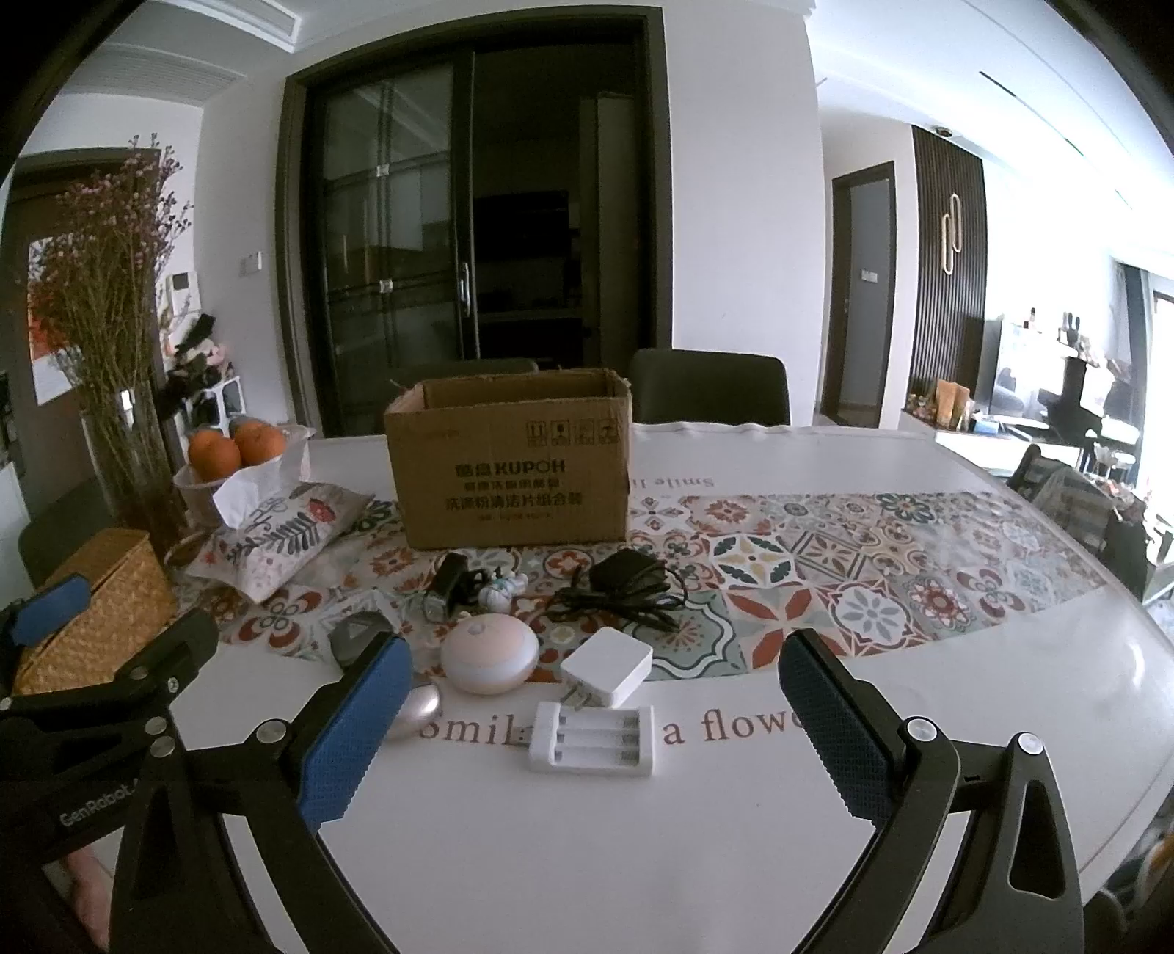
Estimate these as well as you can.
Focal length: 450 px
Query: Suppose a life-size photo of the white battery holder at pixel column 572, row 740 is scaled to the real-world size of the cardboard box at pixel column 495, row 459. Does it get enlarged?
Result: Yes.
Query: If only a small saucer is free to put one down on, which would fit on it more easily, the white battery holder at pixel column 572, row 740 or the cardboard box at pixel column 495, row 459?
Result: The white battery holder.
